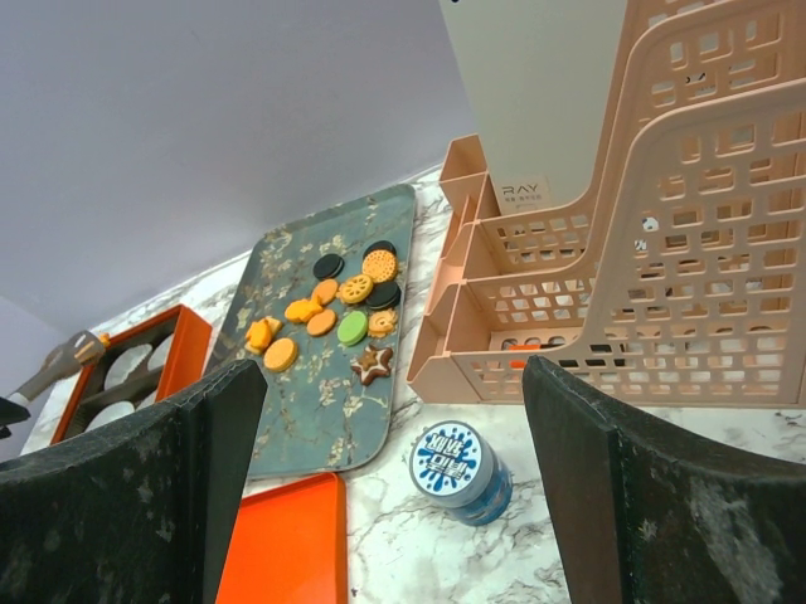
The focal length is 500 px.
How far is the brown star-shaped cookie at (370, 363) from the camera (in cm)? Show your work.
Actual size ≈ 4.6 cm
Edges: (368, 386), (373, 346)
Size in pixels = √((373 − 368)² + (386 − 346)²) = 40 px
Depth = focal length × actual size ÷ size in pixels = 500 × 4.6 ÷ 40 = 57.5 cm
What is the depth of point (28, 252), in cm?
85.7
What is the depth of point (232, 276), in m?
0.853
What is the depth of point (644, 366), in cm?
36.3
